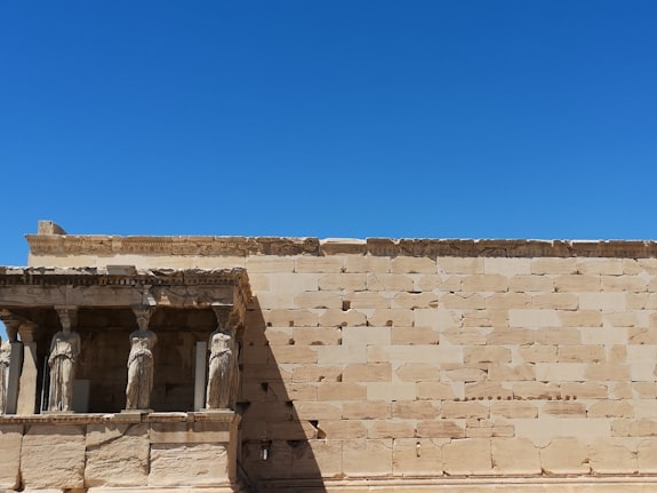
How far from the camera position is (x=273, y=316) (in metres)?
17.5

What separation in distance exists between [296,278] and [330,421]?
2944 millimetres

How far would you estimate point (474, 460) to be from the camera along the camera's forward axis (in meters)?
17.0

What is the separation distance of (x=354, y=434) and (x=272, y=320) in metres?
2.78

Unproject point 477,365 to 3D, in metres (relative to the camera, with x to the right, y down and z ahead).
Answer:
(3.01, 2.41, 17.36)

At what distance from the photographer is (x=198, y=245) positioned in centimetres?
1792

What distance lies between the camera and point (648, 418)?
56.7 feet

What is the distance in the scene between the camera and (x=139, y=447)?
14.3 m

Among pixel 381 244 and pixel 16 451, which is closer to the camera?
pixel 16 451

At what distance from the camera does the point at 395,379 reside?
17257 mm

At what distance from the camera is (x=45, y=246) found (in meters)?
17.9

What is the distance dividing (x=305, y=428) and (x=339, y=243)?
377cm

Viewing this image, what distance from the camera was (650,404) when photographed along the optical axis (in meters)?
17.4

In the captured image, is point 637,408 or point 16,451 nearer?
point 16,451

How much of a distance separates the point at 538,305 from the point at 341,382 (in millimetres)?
4375

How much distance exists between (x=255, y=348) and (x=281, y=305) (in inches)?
38.9

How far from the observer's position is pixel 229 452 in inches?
568

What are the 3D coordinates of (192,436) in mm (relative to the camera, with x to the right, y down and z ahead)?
(-2203, 3096, 14314)

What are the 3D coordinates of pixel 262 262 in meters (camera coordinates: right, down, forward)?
(-1.34, 0.33, 17.83)

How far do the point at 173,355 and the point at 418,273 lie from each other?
5147 mm

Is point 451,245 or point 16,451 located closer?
point 16,451
